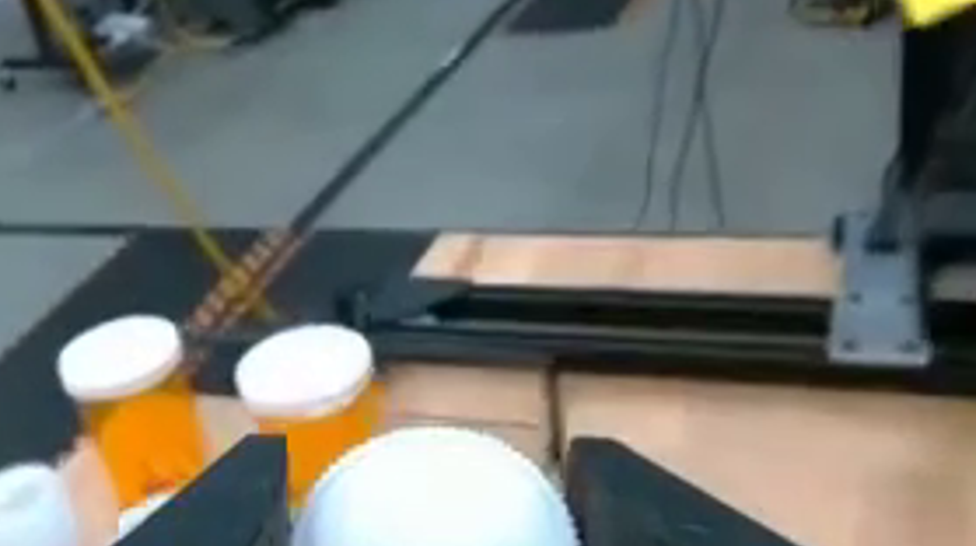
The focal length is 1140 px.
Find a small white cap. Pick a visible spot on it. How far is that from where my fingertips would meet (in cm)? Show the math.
Where the fingertips would meet: at (429, 507), depth ≈ 11.0 cm
Small white cap: at (124, 355), depth ≈ 41.0 cm
Ahead = object depth - fingertip depth = 41.0 - 11.0 = 30.0 cm
Right of the fingertips ≈ -8.2 cm
Down from the fingertips ≈ -0.2 cm
Straight-line distance = √(ahead² + right² + down²) = √(30.0² + (-8.2)² + (-0.2)²) = 31.1 cm
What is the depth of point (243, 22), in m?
4.620
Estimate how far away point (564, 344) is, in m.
0.720
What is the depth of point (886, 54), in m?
3.213
